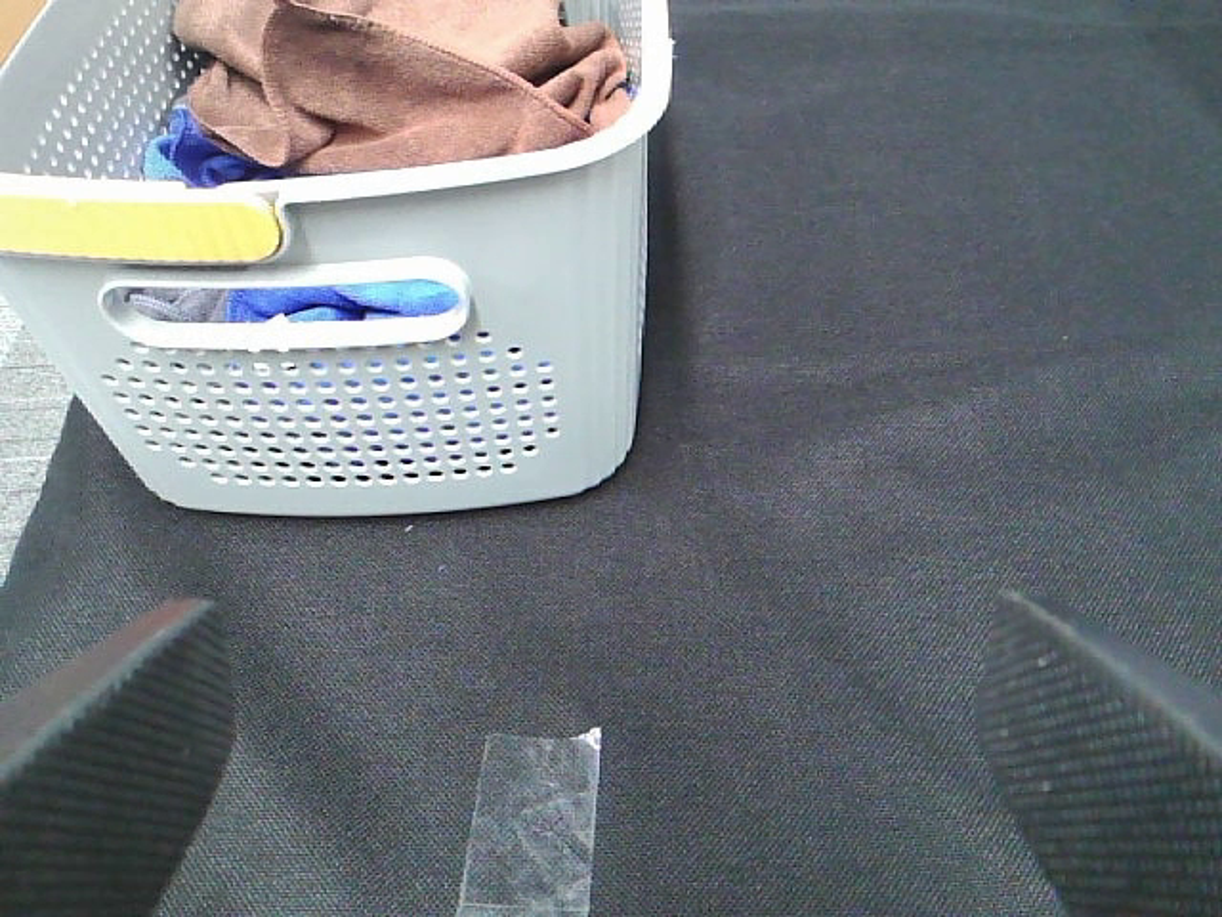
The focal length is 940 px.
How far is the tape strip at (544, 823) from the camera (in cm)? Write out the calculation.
Real span ≈ 4.4 cm
Edge pixels: (472, 818), (593, 827)
Span in the image = √((593 − 472)² + (827 − 818)²) = 121 px
Distance from the camera = focal length × real span ÷ span in the image = 940 × 4.4 ÷ 121 = 34.2 cm
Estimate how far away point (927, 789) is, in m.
0.34
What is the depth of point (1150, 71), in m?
0.64
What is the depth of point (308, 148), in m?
0.47
